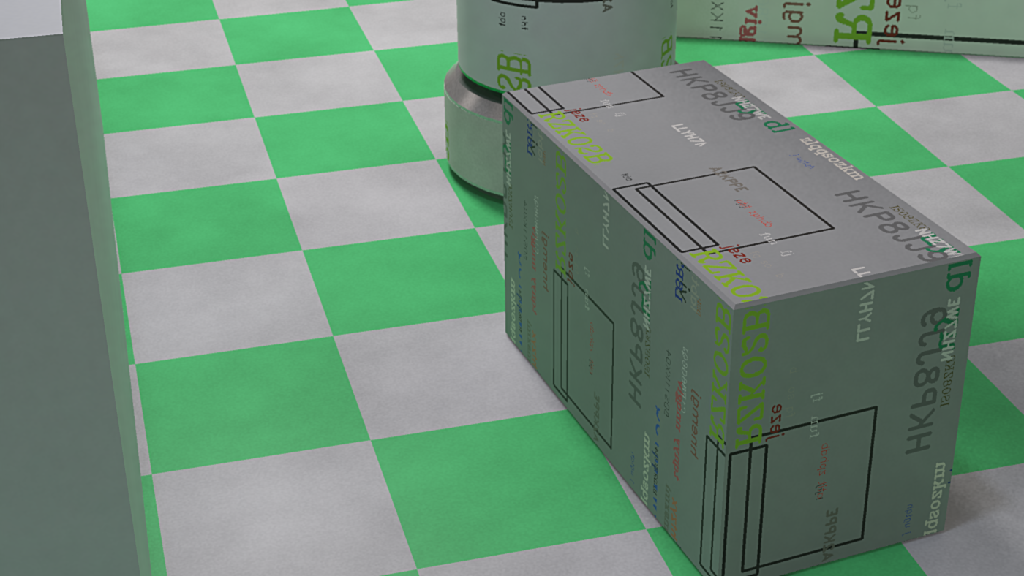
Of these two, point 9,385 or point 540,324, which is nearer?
point 9,385

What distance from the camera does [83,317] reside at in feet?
0.833

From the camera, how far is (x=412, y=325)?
1.655 ft

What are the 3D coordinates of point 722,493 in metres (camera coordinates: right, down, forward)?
(0.047, 0.046, 0.380)

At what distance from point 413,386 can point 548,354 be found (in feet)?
0.127

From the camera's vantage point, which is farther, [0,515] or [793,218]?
[793,218]

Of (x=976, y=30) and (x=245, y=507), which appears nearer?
(x=245, y=507)

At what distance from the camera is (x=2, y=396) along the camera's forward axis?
0.842 ft

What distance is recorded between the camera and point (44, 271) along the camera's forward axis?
249mm

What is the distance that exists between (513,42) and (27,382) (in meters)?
0.315

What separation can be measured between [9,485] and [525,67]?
1.034 ft

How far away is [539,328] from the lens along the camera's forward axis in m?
0.471

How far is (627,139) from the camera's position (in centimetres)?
43.4

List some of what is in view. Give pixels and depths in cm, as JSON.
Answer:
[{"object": "box", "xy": [735, 316], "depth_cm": 35.8}]

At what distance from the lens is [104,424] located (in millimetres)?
263

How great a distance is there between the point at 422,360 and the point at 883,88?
263 millimetres

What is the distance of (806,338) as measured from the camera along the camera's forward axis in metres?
0.368

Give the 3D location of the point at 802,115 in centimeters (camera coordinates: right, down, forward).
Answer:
(10.9, -6.4, 64.1)
